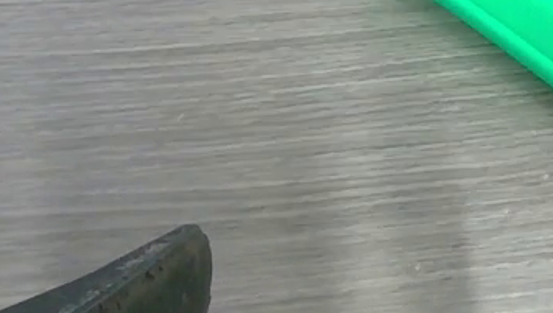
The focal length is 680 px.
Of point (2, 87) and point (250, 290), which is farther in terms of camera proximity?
point (2, 87)

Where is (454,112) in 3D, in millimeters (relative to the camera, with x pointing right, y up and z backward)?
(73, 18, -271)

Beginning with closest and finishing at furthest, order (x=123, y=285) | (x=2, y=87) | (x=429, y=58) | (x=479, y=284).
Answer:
(x=123, y=285), (x=479, y=284), (x=429, y=58), (x=2, y=87)

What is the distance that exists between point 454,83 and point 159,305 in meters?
0.18

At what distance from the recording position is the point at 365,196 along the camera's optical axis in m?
0.27

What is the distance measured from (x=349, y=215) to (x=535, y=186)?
7.7cm

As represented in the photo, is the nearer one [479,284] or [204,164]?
[479,284]

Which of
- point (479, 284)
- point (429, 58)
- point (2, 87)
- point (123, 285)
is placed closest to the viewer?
point (123, 285)

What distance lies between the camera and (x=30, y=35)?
301 mm

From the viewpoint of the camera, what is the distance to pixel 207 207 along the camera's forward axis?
277 millimetres

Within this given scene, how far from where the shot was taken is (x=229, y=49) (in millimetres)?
289

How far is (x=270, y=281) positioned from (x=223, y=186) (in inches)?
1.66

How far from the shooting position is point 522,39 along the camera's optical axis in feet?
0.79

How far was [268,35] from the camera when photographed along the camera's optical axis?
288 millimetres

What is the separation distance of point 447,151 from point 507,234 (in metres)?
0.04

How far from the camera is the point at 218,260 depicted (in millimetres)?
272

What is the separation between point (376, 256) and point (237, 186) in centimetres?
6.2

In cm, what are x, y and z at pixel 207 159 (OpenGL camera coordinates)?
(-2.6, -0.1, -28.1)

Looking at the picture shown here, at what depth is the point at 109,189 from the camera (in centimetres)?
28.4

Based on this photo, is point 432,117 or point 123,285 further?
point 432,117

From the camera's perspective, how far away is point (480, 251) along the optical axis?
259 millimetres

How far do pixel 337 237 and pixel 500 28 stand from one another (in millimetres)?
103

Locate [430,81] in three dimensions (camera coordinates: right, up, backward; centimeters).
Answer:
(6.4, 3.1, -27.5)
